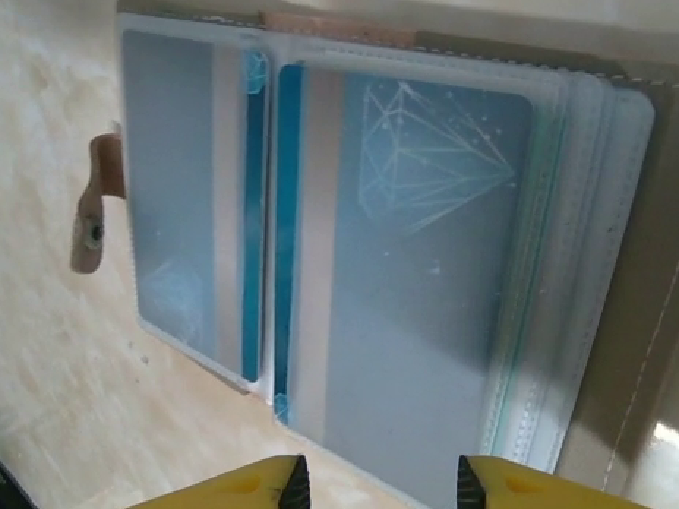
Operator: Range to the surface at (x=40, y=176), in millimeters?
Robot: 240 millimeters
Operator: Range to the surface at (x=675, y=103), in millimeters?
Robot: 84 millimeters
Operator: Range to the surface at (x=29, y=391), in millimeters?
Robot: 313 millimeters
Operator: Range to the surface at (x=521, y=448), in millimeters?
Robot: 108 millimeters
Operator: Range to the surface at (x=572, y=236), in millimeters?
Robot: 93 millimeters
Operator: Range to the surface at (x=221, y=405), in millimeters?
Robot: 191 millimeters
